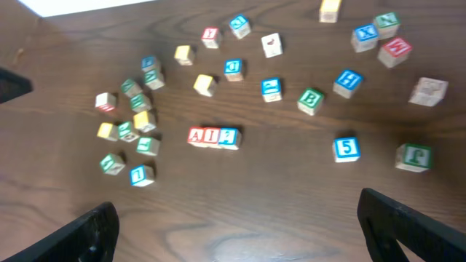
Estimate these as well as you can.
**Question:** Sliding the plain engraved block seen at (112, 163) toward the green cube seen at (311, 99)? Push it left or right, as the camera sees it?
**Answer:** right

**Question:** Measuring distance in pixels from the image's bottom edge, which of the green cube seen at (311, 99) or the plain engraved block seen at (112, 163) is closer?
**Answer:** the plain engraved block

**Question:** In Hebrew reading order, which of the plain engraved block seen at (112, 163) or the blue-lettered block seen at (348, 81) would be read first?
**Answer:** the blue-lettered block

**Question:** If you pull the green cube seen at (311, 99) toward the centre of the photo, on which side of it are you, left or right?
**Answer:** left

